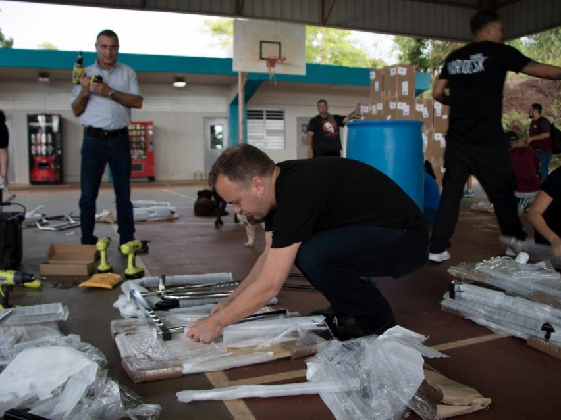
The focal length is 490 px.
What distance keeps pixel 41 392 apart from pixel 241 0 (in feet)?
31.8

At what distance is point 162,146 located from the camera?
1733cm

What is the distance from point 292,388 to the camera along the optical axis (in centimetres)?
182

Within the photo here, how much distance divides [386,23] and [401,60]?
14.5 metres

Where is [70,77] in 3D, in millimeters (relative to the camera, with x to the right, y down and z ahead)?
(-6881, -4365, 15850)

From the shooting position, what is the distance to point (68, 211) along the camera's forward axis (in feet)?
26.7

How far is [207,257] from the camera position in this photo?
4.45 metres

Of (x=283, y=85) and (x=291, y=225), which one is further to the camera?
(x=283, y=85)

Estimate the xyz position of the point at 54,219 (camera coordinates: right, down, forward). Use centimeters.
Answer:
(-329, 14, 703)

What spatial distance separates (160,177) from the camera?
17405 mm

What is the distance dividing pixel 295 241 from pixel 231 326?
0.65 metres

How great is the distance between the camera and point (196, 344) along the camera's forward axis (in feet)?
7.35

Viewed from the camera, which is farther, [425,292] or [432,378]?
[425,292]

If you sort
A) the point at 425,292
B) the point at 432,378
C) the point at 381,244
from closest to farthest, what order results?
the point at 432,378
the point at 381,244
the point at 425,292

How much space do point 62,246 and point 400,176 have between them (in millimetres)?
3011

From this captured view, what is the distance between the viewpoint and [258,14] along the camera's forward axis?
1027 cm

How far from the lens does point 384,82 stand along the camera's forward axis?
31.2 feet

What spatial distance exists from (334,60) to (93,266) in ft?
117

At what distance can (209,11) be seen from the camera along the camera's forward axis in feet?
32.2

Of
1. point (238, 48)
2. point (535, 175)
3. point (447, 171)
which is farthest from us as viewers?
point (238, 48)

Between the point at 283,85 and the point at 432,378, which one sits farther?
the point at 283,85

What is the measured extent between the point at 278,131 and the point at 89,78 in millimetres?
14461

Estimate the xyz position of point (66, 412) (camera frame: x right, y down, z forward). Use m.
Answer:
(-0.69, 0.65, 1.54)
